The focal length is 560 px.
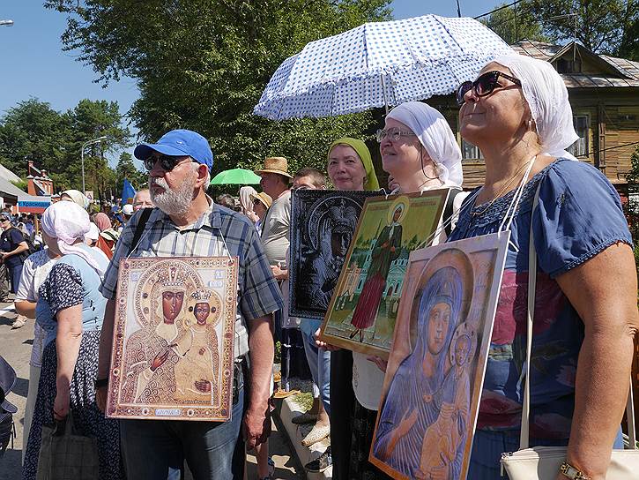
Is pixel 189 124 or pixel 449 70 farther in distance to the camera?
pixel 189 124

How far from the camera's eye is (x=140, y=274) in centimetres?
239

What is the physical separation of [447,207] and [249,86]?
14.4 metres

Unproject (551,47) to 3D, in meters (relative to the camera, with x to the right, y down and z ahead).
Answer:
(11.00, -9.14, 26.64)

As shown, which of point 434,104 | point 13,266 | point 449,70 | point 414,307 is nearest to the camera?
point 414,307

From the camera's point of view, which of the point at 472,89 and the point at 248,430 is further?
the point at 248,430

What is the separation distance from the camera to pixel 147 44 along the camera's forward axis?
19344mm

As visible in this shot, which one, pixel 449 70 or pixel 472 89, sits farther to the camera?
pixel 449 70

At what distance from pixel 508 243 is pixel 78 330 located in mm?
2581

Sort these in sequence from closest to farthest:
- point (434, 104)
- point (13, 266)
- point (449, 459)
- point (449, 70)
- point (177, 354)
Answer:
point (449, 459) < point (177, 354) < point (449, 70) < point (13, 266) < point (434, 104)

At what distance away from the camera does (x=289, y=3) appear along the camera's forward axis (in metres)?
16.7

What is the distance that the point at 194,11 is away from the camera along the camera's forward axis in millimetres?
16844

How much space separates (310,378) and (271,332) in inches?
112

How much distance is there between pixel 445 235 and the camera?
2.08 metres

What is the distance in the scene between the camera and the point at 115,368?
235cm

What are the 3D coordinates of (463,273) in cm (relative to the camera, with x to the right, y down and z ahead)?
(37, 9, 145)

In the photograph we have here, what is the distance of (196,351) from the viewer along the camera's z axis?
232 cm

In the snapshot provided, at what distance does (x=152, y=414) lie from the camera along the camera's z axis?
2299 millimetres

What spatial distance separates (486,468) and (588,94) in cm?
2620

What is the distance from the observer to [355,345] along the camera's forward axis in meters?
2.07

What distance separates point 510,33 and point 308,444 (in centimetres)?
4103

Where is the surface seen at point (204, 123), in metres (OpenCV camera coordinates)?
(-3.37, -3.41, 16.52)

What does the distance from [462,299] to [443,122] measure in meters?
1.23
